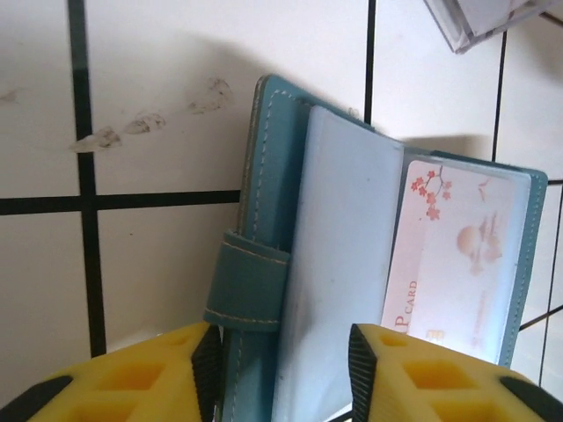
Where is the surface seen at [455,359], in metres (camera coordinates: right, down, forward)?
(0.036, 0.030, 0.070)

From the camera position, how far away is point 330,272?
0.103 meters

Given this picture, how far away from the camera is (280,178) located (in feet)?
0.298

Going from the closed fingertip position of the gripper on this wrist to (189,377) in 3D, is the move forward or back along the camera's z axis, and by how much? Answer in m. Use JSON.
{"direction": "back", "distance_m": 0.027}

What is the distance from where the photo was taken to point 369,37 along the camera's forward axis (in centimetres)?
13.4

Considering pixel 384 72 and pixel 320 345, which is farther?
pixel 384 72

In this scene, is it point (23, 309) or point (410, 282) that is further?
point (410, 282)

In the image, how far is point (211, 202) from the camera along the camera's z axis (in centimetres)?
10.8

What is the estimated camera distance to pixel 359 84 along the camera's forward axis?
13.4 centimetres

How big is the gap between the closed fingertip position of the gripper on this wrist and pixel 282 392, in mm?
15

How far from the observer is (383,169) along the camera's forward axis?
0.401ft

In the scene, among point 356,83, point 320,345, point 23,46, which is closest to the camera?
point 23,46

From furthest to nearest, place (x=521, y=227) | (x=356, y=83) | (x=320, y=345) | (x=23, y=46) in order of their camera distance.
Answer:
(x=521, y=227) → (x=356, y=83) → (x=320, y=345) → (x=23, y=46)

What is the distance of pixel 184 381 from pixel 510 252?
156mm

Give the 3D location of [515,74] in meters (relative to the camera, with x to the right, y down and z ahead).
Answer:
(0.134, -0.079, 0.195)

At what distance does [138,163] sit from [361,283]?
0.080 m

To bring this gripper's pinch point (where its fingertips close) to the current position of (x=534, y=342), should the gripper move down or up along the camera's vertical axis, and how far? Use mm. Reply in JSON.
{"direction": "down", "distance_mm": 62}

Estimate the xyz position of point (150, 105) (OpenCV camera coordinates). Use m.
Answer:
(-0.035, -0.029, 0.095)

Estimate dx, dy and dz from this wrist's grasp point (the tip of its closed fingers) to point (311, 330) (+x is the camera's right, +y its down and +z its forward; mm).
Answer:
(8, -1, 5)

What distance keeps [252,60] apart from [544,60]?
0.203 metres

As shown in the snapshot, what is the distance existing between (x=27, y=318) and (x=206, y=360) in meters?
0.047

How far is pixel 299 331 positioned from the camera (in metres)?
0.095

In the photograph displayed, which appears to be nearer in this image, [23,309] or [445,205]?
[23,309]

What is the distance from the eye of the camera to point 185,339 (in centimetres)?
8.1

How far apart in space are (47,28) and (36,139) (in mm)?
26

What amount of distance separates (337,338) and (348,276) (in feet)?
0.065

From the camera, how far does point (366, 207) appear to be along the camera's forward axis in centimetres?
11.5
